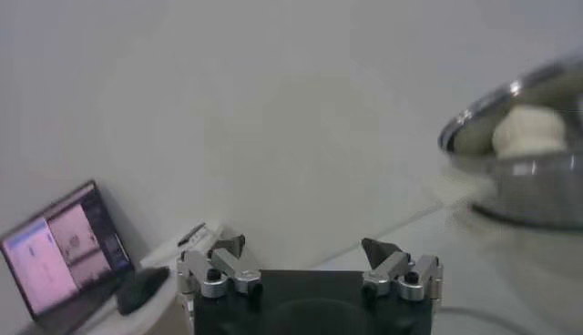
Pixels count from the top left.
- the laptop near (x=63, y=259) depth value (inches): 29.9
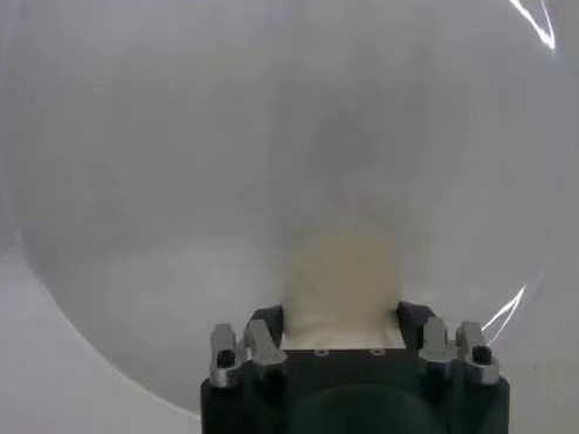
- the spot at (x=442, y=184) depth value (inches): 9.0
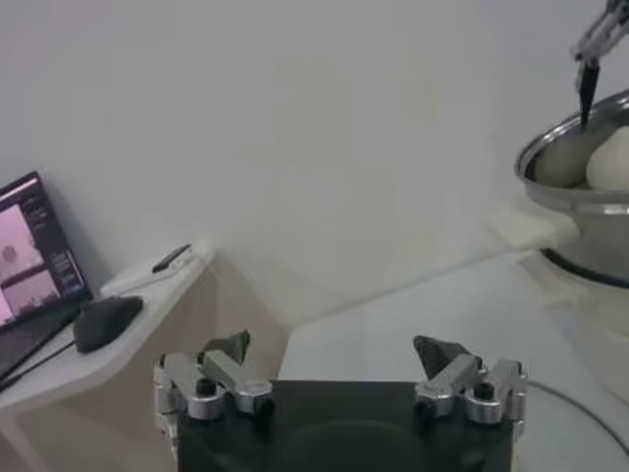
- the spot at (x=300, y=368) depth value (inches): 26.0
